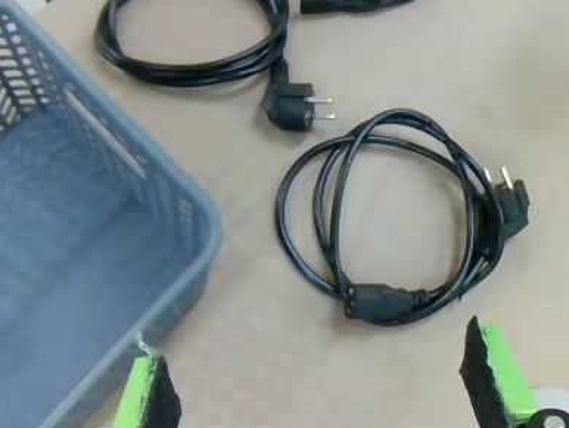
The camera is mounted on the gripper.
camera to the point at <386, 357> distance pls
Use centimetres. around 36.6 cm
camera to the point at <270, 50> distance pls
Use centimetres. around 41.6 cm
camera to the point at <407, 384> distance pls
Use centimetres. around 36.1 cm
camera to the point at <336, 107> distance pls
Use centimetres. around 42.2 cm
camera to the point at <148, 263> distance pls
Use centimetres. around 36.8 cm
